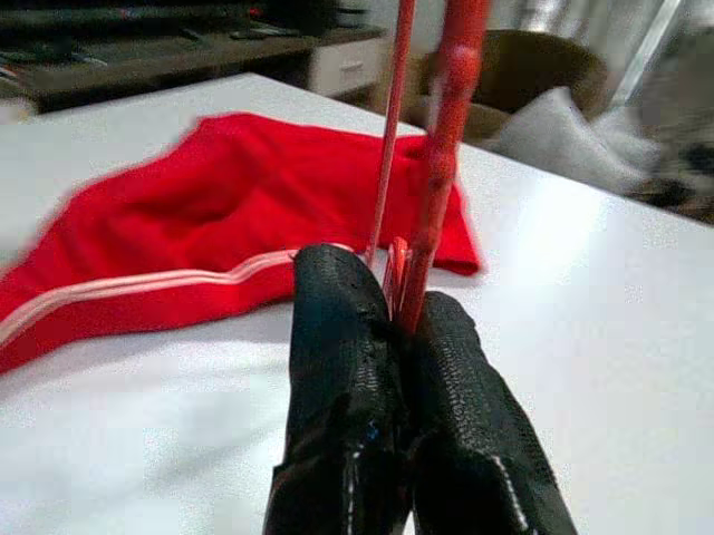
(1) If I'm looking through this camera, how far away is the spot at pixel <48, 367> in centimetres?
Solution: About 24.6 cm.
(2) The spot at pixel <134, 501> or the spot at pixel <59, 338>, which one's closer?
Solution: The spot at pixel <134, 501> is closer.
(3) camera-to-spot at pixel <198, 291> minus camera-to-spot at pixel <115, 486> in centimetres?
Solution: About 9.0 cm further away.
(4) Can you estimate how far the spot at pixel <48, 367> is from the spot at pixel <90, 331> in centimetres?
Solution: The distance is about 3.0 cm.
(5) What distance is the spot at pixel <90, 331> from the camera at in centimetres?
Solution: It's 27.1 cm away.
